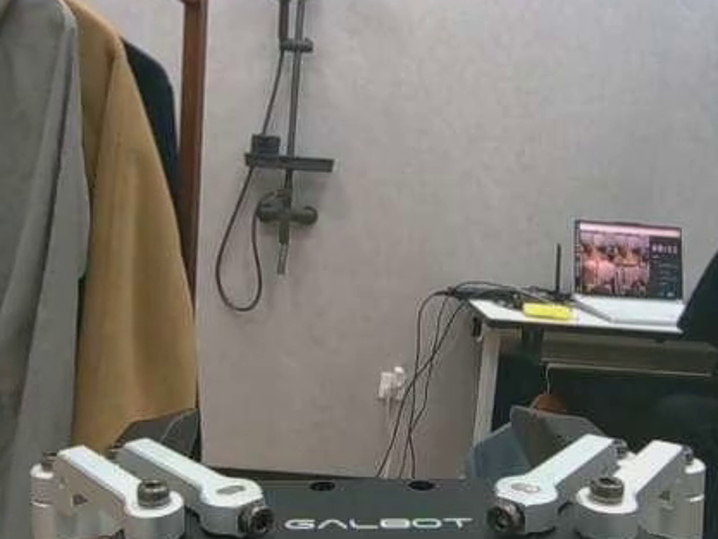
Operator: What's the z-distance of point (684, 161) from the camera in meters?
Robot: 2.27
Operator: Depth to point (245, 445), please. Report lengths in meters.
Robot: 2.31
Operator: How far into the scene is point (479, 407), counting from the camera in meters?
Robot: 2.12
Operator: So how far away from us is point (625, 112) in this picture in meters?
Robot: 2.24
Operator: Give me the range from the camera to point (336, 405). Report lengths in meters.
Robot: 2.31
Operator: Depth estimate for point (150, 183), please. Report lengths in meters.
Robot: 0.79
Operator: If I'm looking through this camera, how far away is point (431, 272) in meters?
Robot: 2.27
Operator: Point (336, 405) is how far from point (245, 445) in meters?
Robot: 0.34
